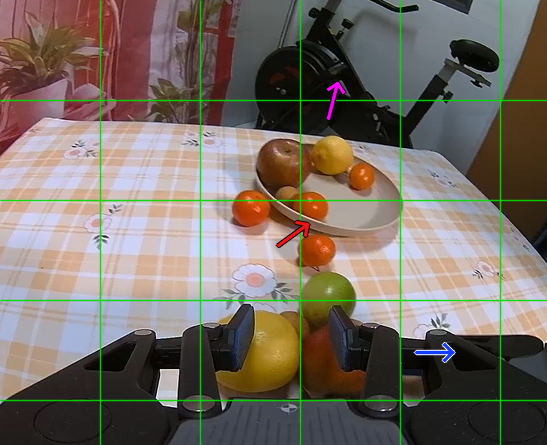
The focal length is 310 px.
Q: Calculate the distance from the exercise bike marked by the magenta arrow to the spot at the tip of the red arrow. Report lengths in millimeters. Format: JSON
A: {"value_mm": 1163}
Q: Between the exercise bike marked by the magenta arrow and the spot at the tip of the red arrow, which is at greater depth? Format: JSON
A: {"value": "exercise bike marked by the magenta arrow"}
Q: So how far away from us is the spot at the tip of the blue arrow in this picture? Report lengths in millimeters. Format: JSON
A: {"value_mm": 80}
